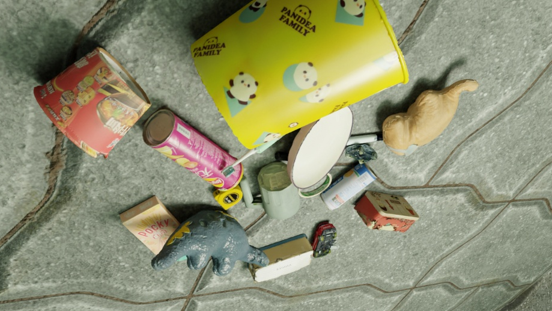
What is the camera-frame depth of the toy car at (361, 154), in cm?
123.3
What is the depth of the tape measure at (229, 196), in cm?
116.4
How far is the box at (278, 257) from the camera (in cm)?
144.6
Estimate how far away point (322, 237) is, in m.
1.448
